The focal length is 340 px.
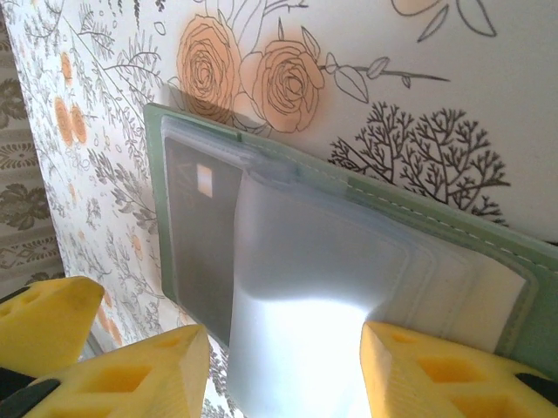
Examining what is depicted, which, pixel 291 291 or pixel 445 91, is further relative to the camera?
pixel 291 291

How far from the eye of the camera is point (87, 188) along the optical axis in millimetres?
275

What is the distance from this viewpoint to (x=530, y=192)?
63 millimetres

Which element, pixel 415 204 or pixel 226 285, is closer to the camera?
pixel 415 204

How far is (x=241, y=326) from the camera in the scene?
4.65 inches

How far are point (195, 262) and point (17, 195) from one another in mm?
447

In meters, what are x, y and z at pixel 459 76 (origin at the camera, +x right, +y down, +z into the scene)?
(0.035, -0.026, 0.066)

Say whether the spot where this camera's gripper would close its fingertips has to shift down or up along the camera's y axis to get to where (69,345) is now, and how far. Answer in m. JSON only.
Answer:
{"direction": "down", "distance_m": 0.036}

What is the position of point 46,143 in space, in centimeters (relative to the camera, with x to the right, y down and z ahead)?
(-23.7, -6.6, 34.0)

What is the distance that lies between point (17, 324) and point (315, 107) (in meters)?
0.172

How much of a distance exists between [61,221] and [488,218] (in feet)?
1.420

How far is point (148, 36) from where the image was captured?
0.146 m

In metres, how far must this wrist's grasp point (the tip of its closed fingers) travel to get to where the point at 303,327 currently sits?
0.010

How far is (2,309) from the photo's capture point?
0.549 ft

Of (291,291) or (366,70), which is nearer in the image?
(366,70)

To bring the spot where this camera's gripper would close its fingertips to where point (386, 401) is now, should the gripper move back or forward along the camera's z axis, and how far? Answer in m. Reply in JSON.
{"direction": "back", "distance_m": 0.019}

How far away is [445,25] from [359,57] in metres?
0.020

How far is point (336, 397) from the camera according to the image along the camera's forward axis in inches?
4.02

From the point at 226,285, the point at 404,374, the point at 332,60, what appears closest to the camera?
the point at 404,374

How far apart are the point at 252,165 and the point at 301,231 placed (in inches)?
1.09

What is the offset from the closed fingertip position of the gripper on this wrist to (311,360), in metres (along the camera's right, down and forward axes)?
(0.008, 0.011, 0.011)

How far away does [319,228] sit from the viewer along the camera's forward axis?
3.57 inches

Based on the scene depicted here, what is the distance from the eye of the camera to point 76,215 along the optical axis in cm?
32.6

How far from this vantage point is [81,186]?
0.942 feet

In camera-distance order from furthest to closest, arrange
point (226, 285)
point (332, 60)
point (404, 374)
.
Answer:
point (226, 285) > point (332, 60) > point (404, 374)

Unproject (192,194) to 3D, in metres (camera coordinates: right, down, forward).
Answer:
(-0.036, -0.006, 0.136)

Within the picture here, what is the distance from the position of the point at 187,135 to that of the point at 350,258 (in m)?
0.079
